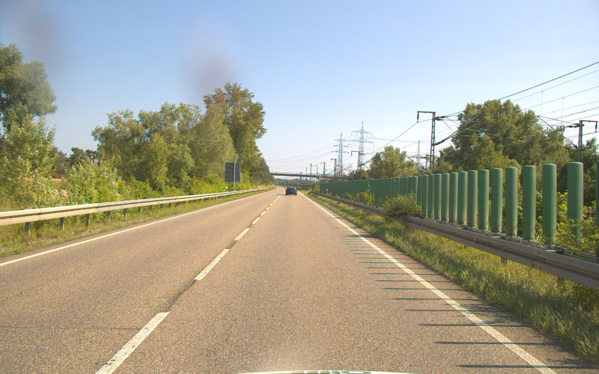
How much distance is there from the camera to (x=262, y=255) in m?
11.0

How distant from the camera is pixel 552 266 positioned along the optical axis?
7058 millimetres

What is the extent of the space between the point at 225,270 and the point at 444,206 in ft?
21.8

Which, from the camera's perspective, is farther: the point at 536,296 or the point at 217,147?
the point at 217,147

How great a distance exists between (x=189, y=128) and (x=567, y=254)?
63.4m

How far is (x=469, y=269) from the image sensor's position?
8.53 metres

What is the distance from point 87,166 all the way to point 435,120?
30.4m

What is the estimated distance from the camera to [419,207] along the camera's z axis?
1561cm

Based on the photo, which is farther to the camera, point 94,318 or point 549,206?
point 549,206

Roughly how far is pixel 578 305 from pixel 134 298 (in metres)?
5.57

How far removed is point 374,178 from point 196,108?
46763 millimetres

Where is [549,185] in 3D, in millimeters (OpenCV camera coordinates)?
(3829, 17, 7857)

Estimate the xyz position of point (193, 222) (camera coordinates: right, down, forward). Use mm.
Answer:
(-4316, 1444, 19645)

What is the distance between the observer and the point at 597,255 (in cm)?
656

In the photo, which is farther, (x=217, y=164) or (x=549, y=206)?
(x=217, y=164)

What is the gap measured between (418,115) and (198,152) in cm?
3086

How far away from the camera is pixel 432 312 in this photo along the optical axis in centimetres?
621

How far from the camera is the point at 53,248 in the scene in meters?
11.4

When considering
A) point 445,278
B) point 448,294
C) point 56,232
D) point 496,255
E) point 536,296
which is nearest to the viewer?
point 536,296

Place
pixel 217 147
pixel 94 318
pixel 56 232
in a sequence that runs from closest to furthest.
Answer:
1. pixel 94 318
2. pixel 56 232
3. pixel 217 147

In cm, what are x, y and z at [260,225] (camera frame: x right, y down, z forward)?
(-164, 150, 1889)

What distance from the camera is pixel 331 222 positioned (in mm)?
21726

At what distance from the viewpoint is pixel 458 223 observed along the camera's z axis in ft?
39.7
